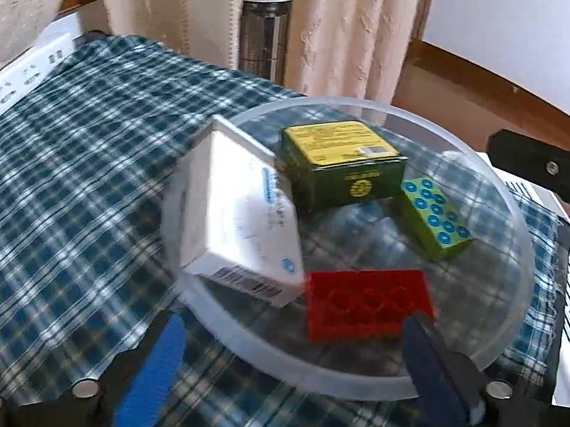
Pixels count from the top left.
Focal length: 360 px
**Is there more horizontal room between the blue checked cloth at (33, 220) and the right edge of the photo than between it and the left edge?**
Yes.

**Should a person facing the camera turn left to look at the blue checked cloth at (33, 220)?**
No.

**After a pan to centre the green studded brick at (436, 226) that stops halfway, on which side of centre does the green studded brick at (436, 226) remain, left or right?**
Right.

